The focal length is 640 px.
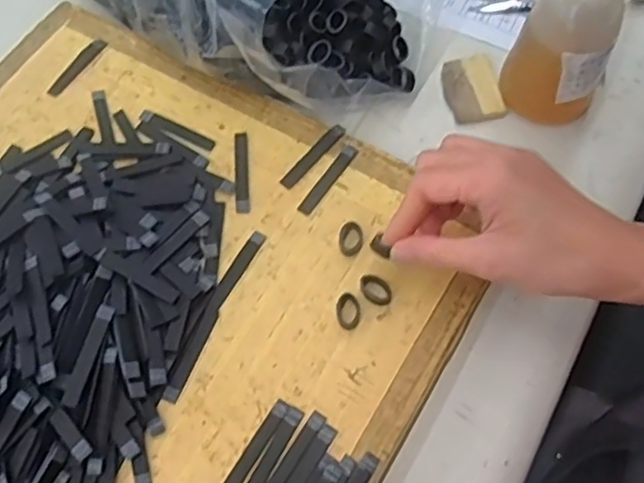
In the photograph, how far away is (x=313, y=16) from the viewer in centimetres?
45.1

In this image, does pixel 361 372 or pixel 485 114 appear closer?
pixel 361 372

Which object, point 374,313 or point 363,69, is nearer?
point 374,313

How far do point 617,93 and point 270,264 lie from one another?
11.34 inches

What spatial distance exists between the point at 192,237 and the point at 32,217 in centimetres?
10.2

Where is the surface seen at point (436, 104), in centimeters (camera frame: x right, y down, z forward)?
(8.6, -10.2, 48.1)

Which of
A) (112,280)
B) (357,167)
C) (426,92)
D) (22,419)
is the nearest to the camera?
(22,419)

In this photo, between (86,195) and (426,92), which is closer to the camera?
(86,195)

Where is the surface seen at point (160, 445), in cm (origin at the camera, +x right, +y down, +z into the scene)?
(-9.3, 11.7, 37.1)

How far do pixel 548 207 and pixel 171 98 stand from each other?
27.7cm

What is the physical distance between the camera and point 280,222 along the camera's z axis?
42.7 centimetres

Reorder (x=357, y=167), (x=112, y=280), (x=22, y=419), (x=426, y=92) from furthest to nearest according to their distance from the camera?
(x=426, y=92), (x=357, y=167), (x=112, y=280), (x=22, y=419)

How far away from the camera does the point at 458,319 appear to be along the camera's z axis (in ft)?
1.302

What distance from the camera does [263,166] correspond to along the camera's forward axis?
445mm

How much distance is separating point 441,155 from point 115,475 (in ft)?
0.851

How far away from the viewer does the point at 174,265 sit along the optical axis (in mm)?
407

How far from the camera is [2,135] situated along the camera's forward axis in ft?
1.501

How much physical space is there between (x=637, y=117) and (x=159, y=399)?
14.86 inches

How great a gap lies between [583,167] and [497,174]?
0.142 m

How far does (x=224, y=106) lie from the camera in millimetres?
463

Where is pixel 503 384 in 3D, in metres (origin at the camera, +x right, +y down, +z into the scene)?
(0.111, 0.087, 0.393)

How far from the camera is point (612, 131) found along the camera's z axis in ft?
1.504

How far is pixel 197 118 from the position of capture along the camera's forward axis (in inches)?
18.15
